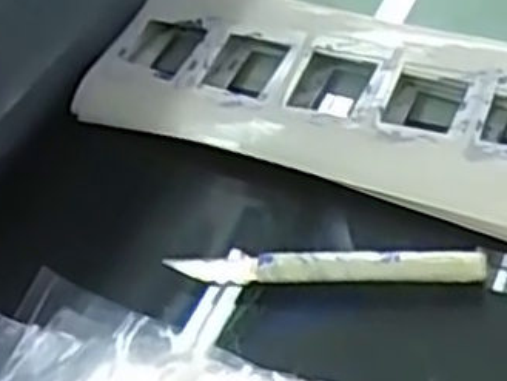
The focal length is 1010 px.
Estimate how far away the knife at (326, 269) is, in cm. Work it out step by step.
Edge pixels: (171, 269), (488, 267)
Real size across the line of sight: about 10.9 cm
Size in the image = sqrt((488 - 171)^2 + (269 - 267)^2) = 317 px
Distance from the camera = focal length * real size / size in the image = 1010 * 10.9 / 317 = 34.7 cm
